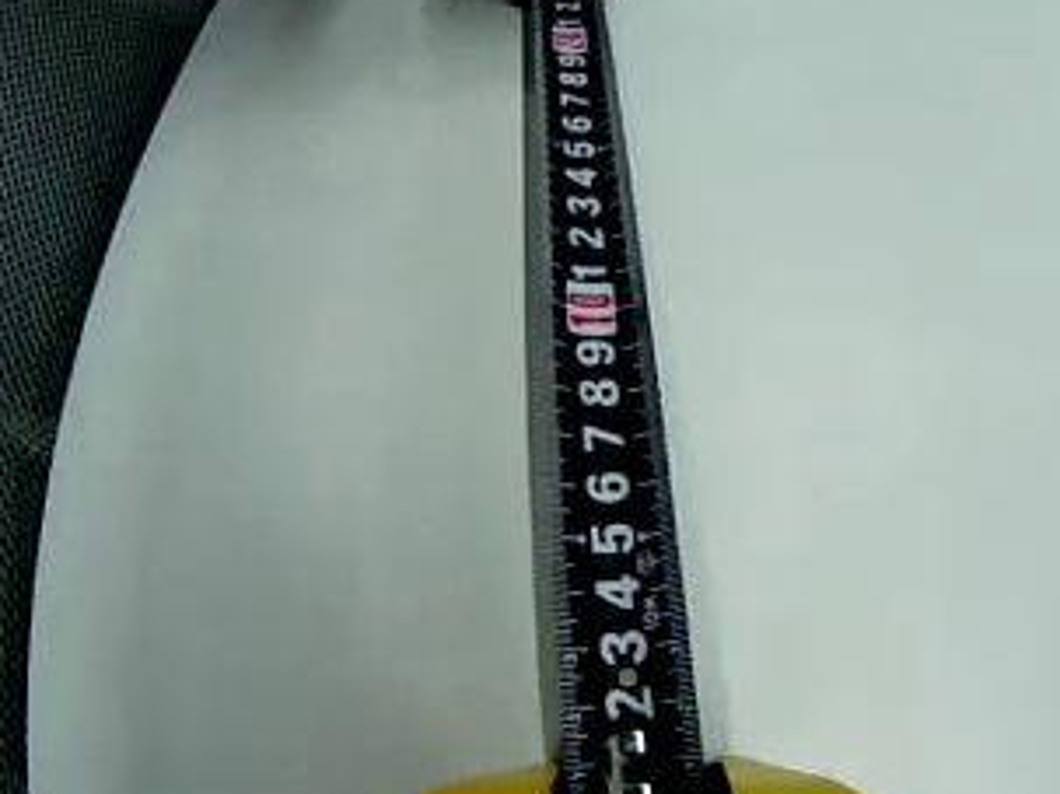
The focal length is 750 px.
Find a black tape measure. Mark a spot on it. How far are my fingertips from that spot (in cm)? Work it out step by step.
Where the fingertips would meet: at (637, 758), depth ≈ 12.5 cm
Black tape measure: at (631, 732), depth ≈ 11.6 cm
Ahead = object depth − fingertip depth = 11.6 − 12.5 = -0.9 cm
Right of the fingertips ≈ -0.1 cm
Down from the fingertips ≈ -0.9 cm
Straight-line distance = √(ahead² + right² + down²) = √((-0.9)² + (-0.1)² + (-0.9)²) = 1.3 cm
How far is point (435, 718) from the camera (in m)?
0.131
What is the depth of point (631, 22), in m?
0.215
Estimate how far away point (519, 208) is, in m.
0.181
